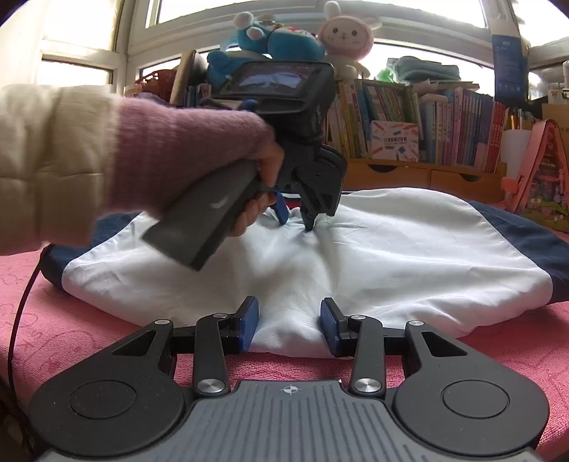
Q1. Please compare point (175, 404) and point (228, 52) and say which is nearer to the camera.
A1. point (175, 404)

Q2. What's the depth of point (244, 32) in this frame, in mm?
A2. 505

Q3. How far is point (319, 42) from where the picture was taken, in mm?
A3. 529

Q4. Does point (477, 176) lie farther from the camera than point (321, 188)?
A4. yep

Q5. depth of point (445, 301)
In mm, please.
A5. 125

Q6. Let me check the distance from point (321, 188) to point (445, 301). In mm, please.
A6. 167

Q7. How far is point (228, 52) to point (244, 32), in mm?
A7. 70

